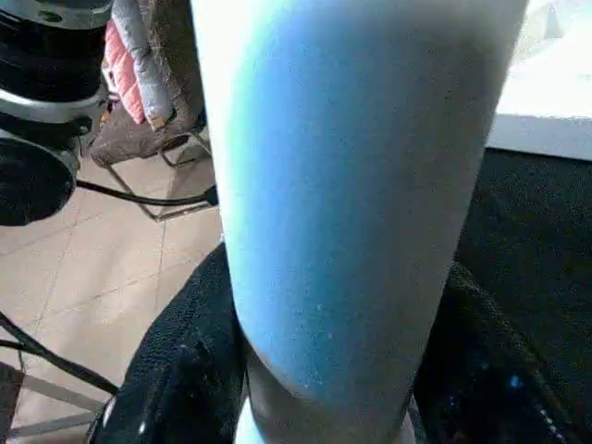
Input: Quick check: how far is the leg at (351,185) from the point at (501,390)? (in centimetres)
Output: 4.4 centimetres.
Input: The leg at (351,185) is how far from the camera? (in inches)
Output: 2.1 inches.
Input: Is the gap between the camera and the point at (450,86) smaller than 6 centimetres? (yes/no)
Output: Yes.
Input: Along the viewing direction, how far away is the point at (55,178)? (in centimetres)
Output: 22.4 centimetres.
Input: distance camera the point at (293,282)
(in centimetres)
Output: 6.3 centimetres.
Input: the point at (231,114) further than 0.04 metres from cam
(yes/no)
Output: Yes.
